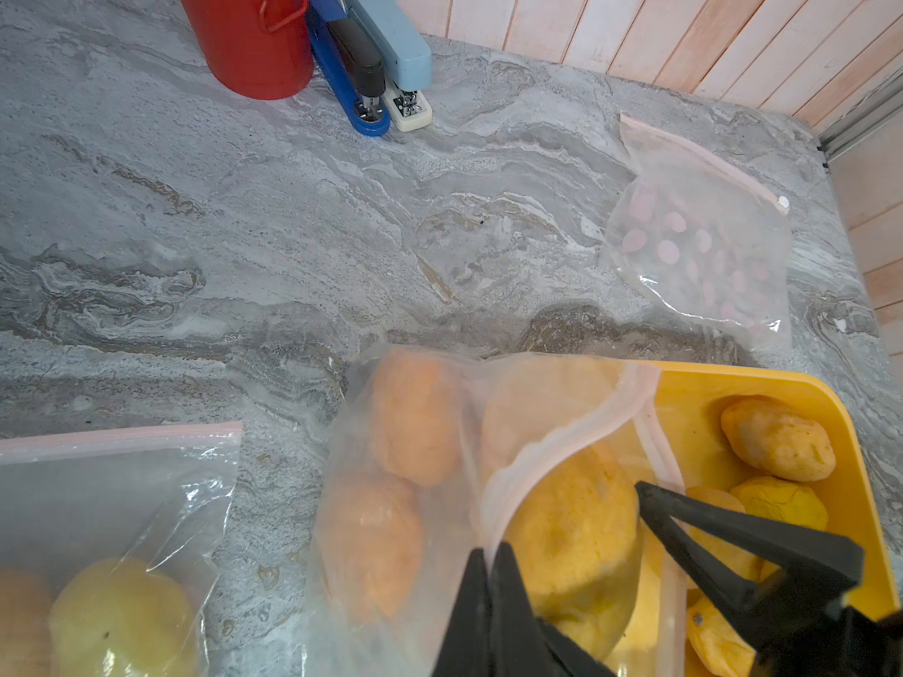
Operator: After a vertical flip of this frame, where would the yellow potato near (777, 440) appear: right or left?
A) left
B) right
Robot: B) right
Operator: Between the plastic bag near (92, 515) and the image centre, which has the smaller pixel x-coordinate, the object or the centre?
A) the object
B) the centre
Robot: A) the object
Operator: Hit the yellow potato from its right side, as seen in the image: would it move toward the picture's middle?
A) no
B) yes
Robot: B) yes
